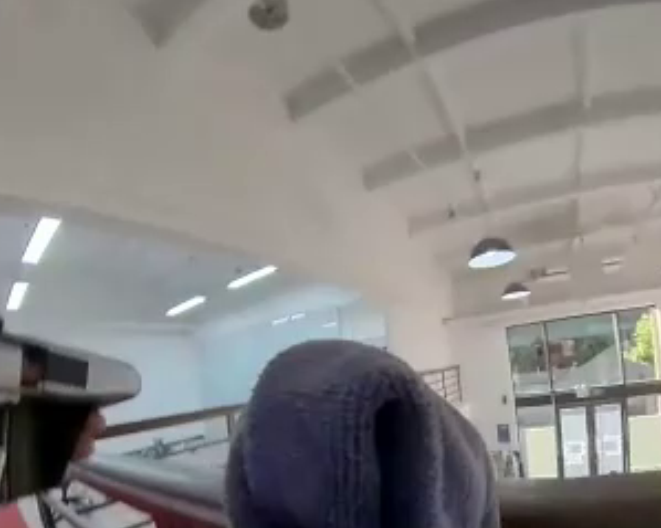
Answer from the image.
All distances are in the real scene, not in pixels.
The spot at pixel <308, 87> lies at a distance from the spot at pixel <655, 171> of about 3.73 meters.
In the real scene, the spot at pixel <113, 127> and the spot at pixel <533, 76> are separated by 2.87 meters, point to point.
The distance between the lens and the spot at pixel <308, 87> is 2.65 meters.
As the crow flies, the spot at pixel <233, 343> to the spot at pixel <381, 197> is 3.67 meters.
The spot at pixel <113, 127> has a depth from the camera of 1.66 meters.
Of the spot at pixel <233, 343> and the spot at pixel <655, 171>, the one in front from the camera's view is the spot at pixel <655, 171>.
